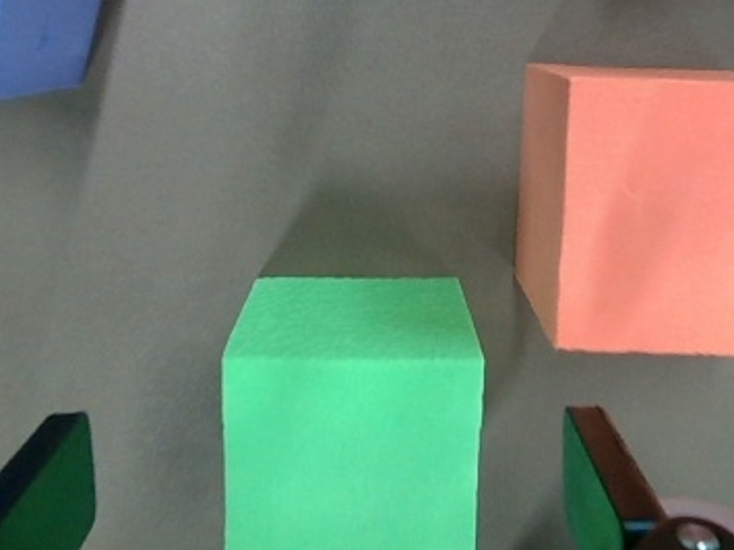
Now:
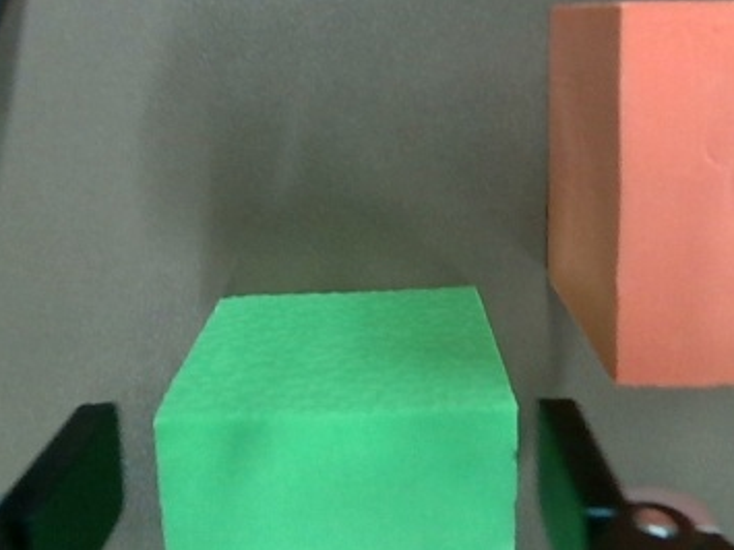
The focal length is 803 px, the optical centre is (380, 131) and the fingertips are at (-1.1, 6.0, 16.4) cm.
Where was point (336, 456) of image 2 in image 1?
[351, 391]
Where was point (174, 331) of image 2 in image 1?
[218, 303]
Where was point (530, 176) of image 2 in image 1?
[504, 194]
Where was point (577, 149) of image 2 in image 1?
[539, 176]
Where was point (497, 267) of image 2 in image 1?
[475, 264]
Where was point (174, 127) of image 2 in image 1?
[228, 142]
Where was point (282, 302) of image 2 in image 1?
[306, 283]
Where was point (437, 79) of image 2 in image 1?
[435, 115]
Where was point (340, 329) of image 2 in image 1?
[353, 304]
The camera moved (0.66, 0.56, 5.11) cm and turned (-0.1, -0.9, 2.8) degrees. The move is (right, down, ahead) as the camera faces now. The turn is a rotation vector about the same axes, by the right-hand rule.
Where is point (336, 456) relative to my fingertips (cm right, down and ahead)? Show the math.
In image 1: (351, 391)
Lens distortion: small
Without the rotation = (351, 391) rotated by (0.1, 0.9, -2.8) degrees = (376, 390)
Parallax in y = 390 - 456 = -66 px
Pixels from centre = 390 - 131 = 259 px
Depth = (focal length * move down - pixels from centre * move ahead) / parallax = (803 * 0.56 - 259 * 5.11) / (-66) = (449.68 - 1323.49) / (-66) = -873.81 / (-66) = 13.2 cm
Right of the camera = (x - centre x) * depth / focal length = (336 - 380) * 13.2 / 803 = -0.7 cm
Down from the camera = (y - centre y) * depth / focal length = (456 - 131) * 13.2 / 803 = 5.3 cm
Offset = (right, down, depth) - fingertips = (-0.7, 5.3, 13.2) - (-1.1, 6.0, 16.4) = (0.4, -0.7, -3.2) cm
Is that point where the fingertips would close? maybe
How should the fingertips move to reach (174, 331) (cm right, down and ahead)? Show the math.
In image 1: (218, 303)
Lens distortion: small
Without the rotation = (218, 303) rotated by (0.1, 0.9, -2.8) degrees = (240, 308)
Parallax in x = 240 - 174 = 66 px
Pixels from centre = 240 - 380 = -140 px
Depth = (focal length * move right - pixels from centre * move ahead) / parallax = (803 * 0.66 - (-140) * 5.11) / 66 = (529.98 - (-715.4)) / 66 = 1245.38 / 66 = 18.9 cm
Right of the camera = (x - centre x) * depth / focal length = (174 - 380) * 18.9 / 803 = -4.8 cm
Down from the camera = (y - centre y) * depth / focal length = (331 - 131) * 18.9 / 803 = 4.7 cm
Offset = (right, down, depth) - fingertips = (-4.8, 4.7, 18.9) - (-1.1, 6.0, 16.4) = (-3.7, -1.3, 2.5) cm
Is that point where the fingertips would close? no
